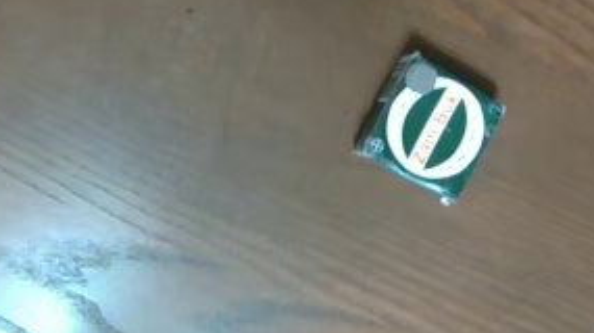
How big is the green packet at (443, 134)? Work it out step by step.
Actual span ≈ 6.7 cm
Opposite edges: (377, 98), (481, 155)
Span in pixels = √((481 - 377)² + (155 - 98)²) = 119 px
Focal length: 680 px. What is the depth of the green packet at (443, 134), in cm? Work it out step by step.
Depth = focal length · actual span / span in pixels = 680 · 6.7 / 119 = 38.3 cm
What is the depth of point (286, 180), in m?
0.392
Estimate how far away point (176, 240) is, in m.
0.384
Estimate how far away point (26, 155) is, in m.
0.375
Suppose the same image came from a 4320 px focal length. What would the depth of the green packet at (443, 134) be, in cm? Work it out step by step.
Depth = focal length · actual span / span in pixels = 4320 · 6.7 / 119 = 243.2 cm
